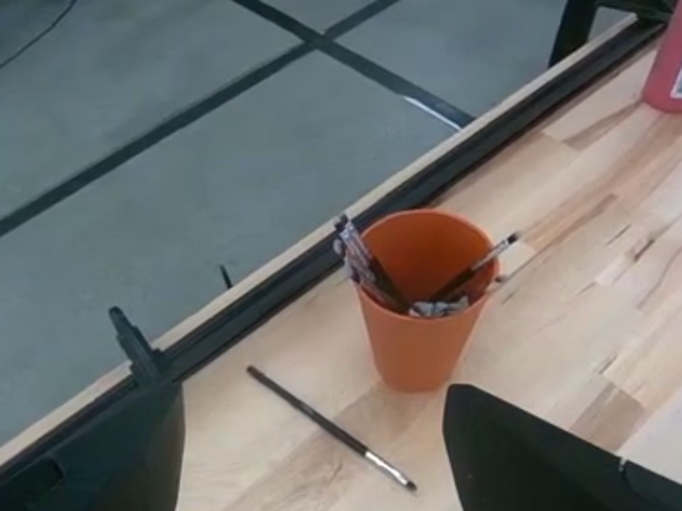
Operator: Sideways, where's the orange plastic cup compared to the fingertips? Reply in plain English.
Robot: Compared with the fingertips, the orange plastic cup sits off to the side by 8.3 centimeters right.
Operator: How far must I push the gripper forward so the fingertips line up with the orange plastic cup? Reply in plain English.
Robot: The forward distance from the fingertips along the gripper's axis to the orange plastic cup is 25.9 centimeters.
